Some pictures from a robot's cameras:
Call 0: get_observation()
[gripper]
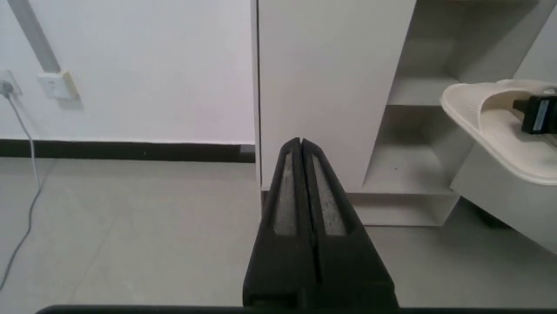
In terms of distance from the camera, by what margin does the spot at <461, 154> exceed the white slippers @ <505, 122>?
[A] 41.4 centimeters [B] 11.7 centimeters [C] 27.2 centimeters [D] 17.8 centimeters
C
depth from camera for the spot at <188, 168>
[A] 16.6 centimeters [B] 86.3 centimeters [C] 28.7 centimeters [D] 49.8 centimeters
B
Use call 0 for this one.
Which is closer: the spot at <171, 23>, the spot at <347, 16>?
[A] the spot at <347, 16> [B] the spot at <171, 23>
A
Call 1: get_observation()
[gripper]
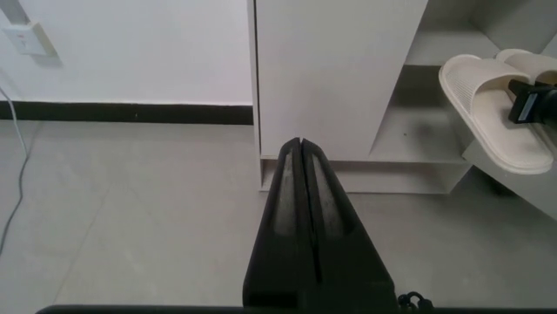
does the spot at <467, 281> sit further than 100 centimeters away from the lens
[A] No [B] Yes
A
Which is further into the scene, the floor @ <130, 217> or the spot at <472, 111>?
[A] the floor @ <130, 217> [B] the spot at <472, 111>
A
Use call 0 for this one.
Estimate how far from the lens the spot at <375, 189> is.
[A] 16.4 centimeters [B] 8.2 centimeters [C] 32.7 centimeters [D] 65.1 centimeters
D
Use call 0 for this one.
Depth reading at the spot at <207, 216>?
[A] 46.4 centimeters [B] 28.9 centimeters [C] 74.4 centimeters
C
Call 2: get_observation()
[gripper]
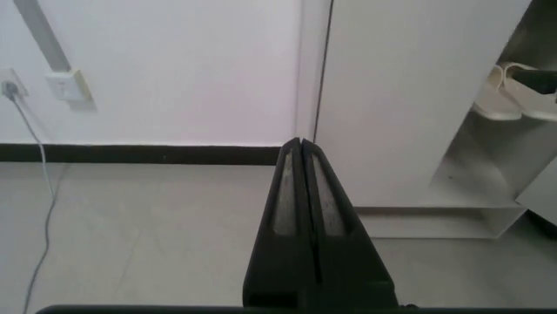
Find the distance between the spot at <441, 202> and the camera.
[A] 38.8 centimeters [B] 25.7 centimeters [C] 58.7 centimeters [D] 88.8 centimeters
C
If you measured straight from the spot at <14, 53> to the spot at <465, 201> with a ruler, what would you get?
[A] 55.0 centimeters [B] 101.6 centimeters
B
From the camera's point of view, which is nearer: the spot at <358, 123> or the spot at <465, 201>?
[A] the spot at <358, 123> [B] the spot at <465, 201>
A
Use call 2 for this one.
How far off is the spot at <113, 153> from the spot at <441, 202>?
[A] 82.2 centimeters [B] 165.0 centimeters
A
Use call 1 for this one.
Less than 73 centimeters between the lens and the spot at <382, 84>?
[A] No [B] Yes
B
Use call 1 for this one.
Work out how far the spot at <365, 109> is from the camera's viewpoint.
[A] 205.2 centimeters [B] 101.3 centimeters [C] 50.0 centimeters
C
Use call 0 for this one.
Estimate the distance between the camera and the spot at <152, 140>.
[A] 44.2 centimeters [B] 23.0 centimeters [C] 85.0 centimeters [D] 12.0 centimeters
C
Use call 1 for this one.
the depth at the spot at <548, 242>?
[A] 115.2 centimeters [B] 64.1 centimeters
B
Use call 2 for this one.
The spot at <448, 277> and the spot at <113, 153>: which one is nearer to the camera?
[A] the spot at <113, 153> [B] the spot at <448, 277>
B
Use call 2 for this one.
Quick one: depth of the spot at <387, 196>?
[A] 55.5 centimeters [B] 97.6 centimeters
A
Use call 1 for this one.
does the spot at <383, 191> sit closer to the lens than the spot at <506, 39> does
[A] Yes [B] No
B
